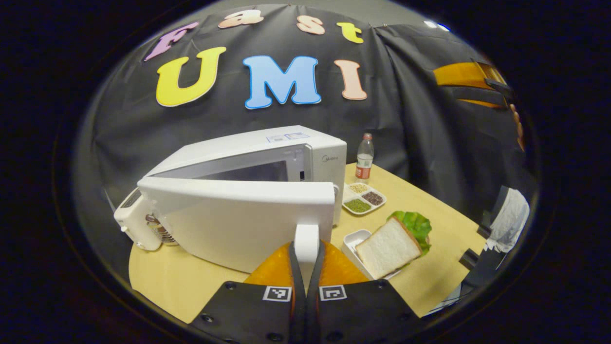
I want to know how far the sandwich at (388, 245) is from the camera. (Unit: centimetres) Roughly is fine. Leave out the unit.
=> 24
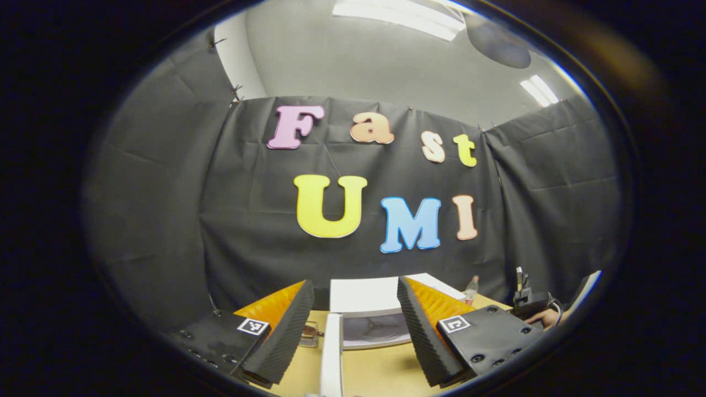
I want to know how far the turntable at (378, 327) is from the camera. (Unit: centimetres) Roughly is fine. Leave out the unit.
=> 56
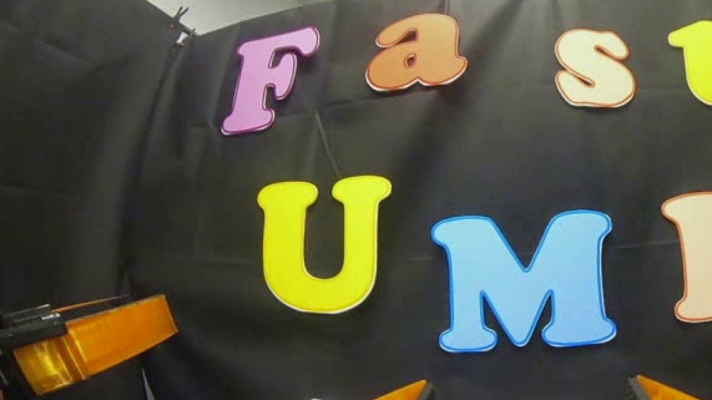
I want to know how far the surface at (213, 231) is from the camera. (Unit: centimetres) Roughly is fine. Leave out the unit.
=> 94
